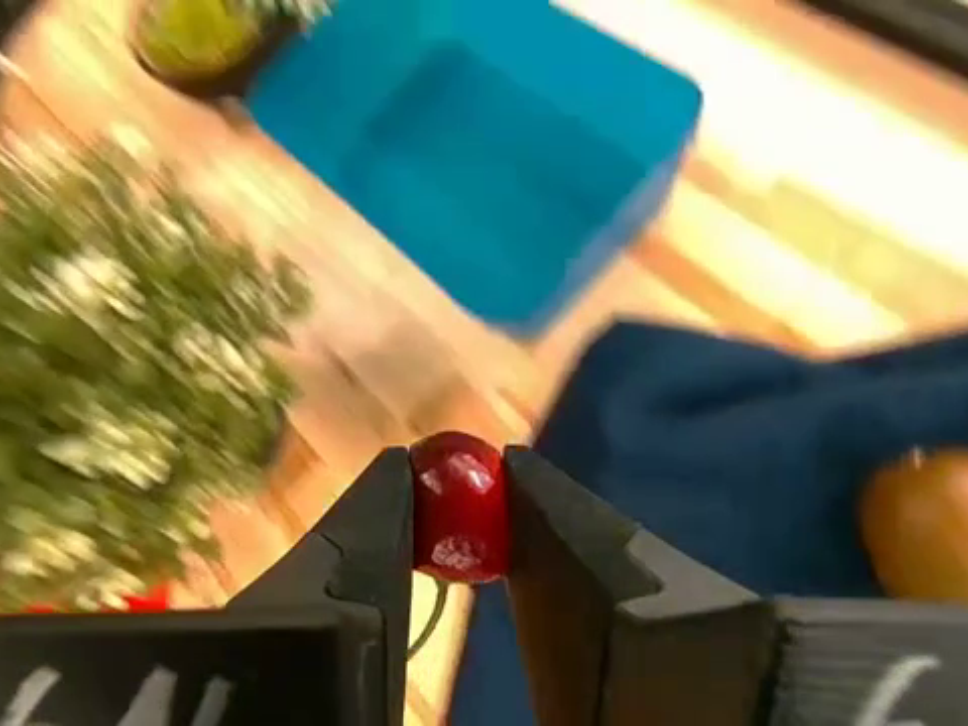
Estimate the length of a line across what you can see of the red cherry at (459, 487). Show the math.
Physical span: about 2.2 cm
Opposite edges: (458, 431), (463, 581)
Span in pixels = sqrt((463 - 458)^2 + (581 - 431)^2) = 150 px
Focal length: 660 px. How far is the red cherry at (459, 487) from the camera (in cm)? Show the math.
Distance = focal length * physical span / span in pixels = 660 * 2.2 / 150 = 9.7 cm
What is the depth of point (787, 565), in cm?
25.2
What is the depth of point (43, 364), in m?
0.19
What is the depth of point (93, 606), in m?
0.20
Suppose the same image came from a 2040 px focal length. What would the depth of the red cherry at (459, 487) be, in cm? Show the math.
Distance = focal length * physical span / span in pixels = 2040 * 2.2 / 150 = 29.9 cm
